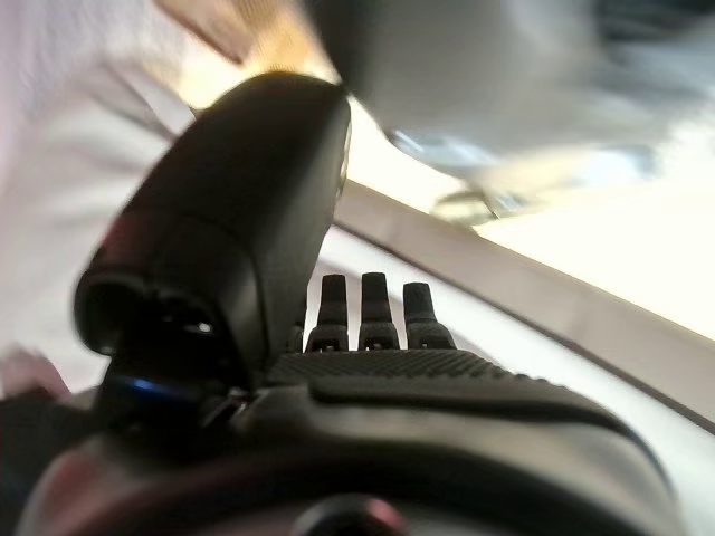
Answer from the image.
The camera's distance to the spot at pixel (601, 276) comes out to 50.8 centimeters.
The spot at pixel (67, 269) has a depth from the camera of 45.3 centimeters.
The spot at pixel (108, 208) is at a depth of 46.9 centimeters.
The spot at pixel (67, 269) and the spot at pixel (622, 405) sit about 72.1 centimeters from each other.
